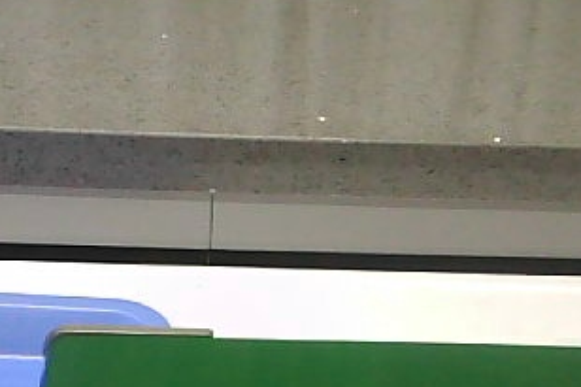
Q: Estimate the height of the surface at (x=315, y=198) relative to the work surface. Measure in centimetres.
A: 4.9 centimetres
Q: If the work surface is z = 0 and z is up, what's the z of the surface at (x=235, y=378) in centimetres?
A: 6.7 centimetres
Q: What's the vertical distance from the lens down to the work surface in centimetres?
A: 32.9 centimetres
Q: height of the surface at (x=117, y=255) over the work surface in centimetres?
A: 0.0 centimetres
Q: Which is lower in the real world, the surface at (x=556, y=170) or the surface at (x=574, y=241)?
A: the surface at (x=574, y=241)
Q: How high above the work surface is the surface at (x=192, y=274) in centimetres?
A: 0.0 centimetres
